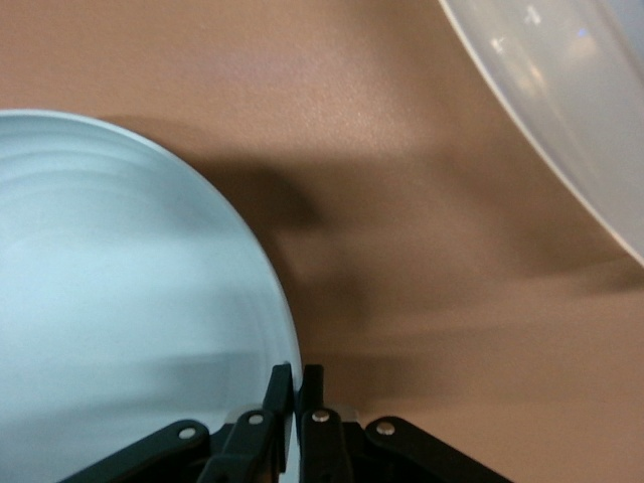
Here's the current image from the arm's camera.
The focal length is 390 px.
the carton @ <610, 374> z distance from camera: Not in view.
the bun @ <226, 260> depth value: No bun visible.
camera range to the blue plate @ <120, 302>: 16.3 cm.
